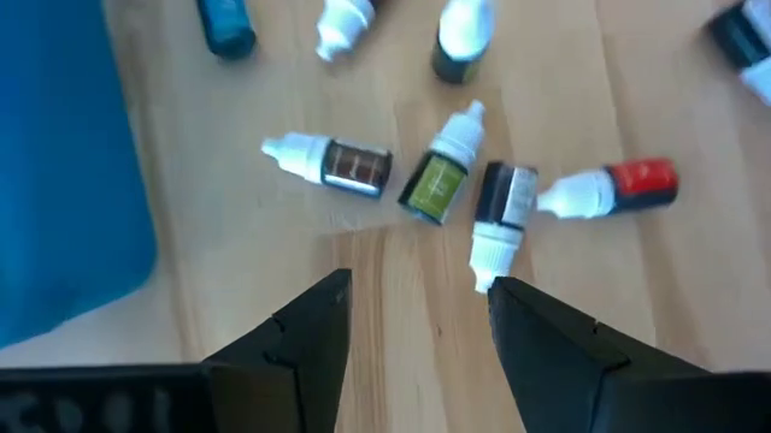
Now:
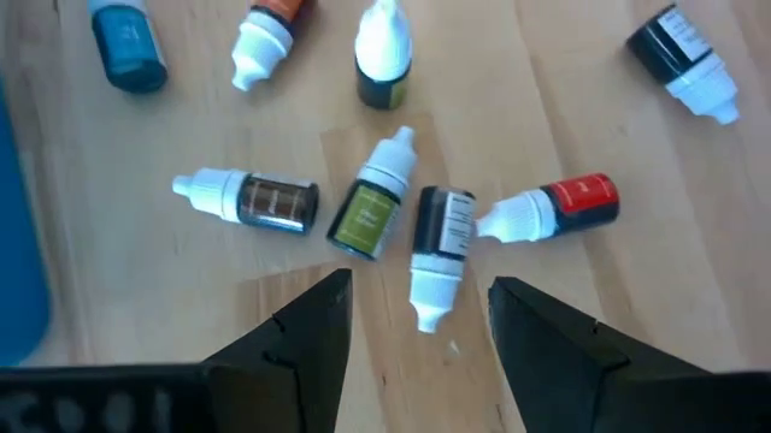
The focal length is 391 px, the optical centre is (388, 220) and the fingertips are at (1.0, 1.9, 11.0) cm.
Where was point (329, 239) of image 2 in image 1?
[400, 204]
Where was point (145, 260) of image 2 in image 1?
[234, 213]
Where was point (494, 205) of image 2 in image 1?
[556, 182]
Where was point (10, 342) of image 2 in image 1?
[122, 275]
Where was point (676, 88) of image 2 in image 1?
[750, 76]
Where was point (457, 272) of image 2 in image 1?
[515, 241]
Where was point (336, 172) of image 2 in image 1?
[408, 141]
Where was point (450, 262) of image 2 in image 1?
[510, 231]
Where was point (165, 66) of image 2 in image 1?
[256, 33]
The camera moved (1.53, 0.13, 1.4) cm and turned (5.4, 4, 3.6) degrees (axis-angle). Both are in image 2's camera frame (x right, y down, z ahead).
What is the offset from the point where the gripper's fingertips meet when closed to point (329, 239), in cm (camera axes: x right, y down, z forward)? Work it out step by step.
Same point in image 1: (400, 204)
Lens distortion: small
With the camera's turn undone = (400, 204) rotated by (-5.4, -4, -3.6) degrees = (373, 241)
Parallax in x = 373 - 329 = 44 px
Pixels from centre = 373 - 388 = -15 px
Depth = (focal length * move right - pixels from centre * move ahead) / parallax = (391 * 1.53 - (-15) * 1.4) / 44 = (598.23 - (-21)) / 44 = 619.23 / 44 = 14.1 cm
Right of the camera = (x - centre x) * depth / focal length = (329 - 388) * 14.1 / 391 = -2.1 cm
Down from the camera = (y - centre y) * depth / focal length = (239 - 220) * 14.1 / 391 = 0.7 cm
From the fingertips = (right, down, depth) - fingertips = (-2.1, 0.7, 14.1) - (1.0, 1.9, 11.0) = (-3.1, -1.2, 3.1) cm
Between the fingers? no
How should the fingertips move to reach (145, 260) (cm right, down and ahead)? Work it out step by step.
Same point in image 1: (234, 213)
Lens distortion: small
With the camera's turn undone = (234, 213) rotated by (-5.4, -4, -3.6) degrees = (202, 261)
Parallax in x = 202 - 145 = 57 px
Pixels from centre = 202 - 388 = -186 px
Depth = (focal length * move right - pixels from centre * move ahead) / parallax = (391 * 1.53 - (-186) * 1.4) / 57 = (598.23 - (-260.4)) / 57 = 858.63 / 57 = 15.1 cm
Right of the camera = (x - centre x) * depth / focal length = (145 - 388) * 15.1 / 391 = -9.4 cm
Down from the camera = (y - centre y) * depth / focal length = (260 - 220) * 15.1 / 391 = 1.5 cm
From the fingertips = (right, down, depth) - fingertips = (-9.4, 1.5, 15.1) - (1.0, 1.9, 11.0) = (-10.4, -0.4, 4.1) cm
Between the fingers? no
